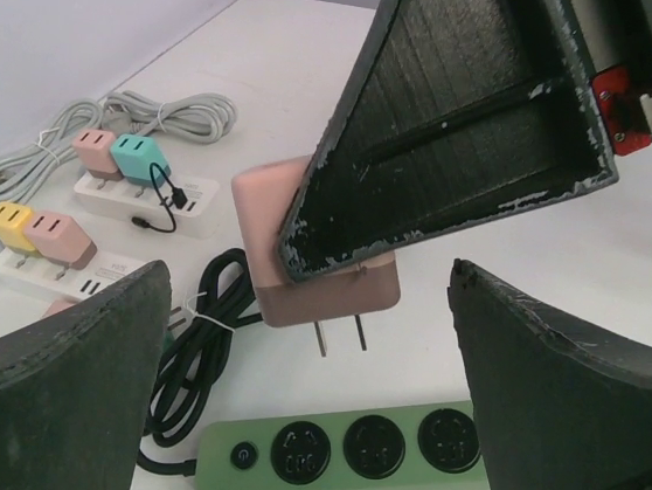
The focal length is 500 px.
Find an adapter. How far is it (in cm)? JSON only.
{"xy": [134, 150], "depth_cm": 46.5}
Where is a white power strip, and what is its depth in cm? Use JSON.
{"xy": [113, 199], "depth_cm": 49.4}
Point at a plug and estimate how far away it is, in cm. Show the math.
Location: (62, 241)
Opposite edges: (34, 213), (85, 264)
Apparent size = sqrt((85 - 34)**2 + (264 - 213)**2) = 72 px
True size ~ 5.9 cm
Depth = focal length * true size / apparent size = 500 * 5.9 / 72 = 41.0 cm
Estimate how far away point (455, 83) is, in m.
0.117
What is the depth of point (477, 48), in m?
0.114
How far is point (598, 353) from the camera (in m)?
0.080
